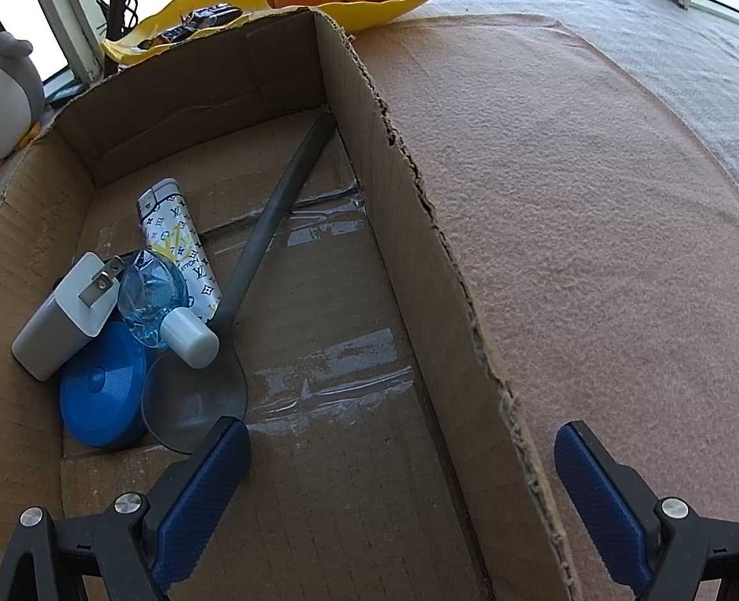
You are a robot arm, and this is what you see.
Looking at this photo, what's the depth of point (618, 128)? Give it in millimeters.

179

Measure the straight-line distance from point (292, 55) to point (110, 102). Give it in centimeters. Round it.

10

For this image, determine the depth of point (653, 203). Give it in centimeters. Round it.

15

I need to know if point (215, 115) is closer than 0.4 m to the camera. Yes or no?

yes

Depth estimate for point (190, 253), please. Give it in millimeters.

140

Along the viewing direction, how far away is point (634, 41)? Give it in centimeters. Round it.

25

